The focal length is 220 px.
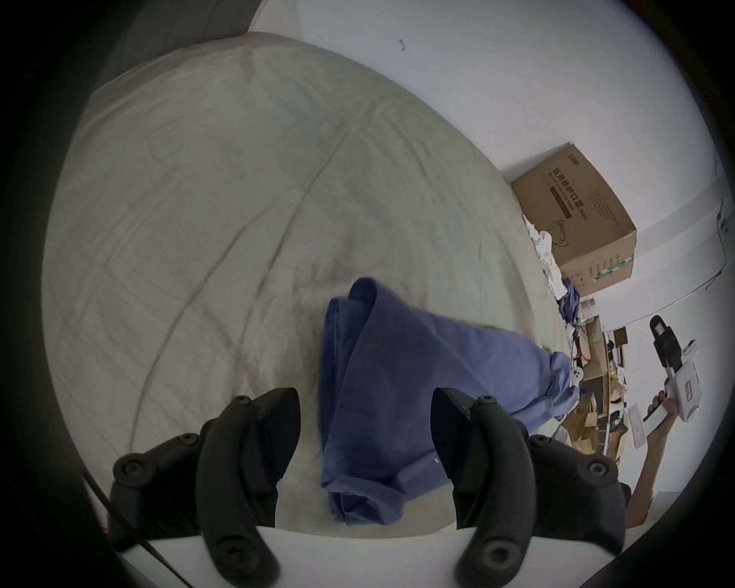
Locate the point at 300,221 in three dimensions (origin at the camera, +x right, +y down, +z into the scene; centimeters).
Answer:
(-5.3, -5.8, 15.9)

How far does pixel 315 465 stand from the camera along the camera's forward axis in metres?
0.10

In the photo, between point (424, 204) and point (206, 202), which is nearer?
point (206, 202)

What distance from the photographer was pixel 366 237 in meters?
0.19

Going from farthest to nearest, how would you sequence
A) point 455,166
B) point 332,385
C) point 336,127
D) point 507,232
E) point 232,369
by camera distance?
point 507,232
point 455,166
point 336,127
point 332,385
point 232,369

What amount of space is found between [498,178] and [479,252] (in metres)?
0.76

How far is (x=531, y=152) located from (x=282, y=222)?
4.337ft

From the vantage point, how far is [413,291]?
19.9 centimetres

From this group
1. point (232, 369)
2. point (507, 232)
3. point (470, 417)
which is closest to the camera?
point (470, 417)

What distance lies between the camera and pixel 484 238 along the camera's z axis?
0.35m

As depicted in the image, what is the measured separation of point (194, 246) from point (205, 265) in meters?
0.02

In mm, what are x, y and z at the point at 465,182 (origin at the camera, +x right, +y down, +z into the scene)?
(220, -255, 417)

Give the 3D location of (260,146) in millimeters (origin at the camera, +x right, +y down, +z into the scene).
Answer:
(-103, -143, 160)

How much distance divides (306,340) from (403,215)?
175mm

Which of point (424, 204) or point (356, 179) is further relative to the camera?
point (424, 204)

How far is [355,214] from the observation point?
0.19m

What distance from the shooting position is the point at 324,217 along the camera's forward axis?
0.17 metres

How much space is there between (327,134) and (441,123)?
648mm

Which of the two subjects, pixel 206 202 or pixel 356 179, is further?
pixel 356 179

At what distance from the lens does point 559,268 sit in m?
0.69

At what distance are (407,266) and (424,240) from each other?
0.173 ft

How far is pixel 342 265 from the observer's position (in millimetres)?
165

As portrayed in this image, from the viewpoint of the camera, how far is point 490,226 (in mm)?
398
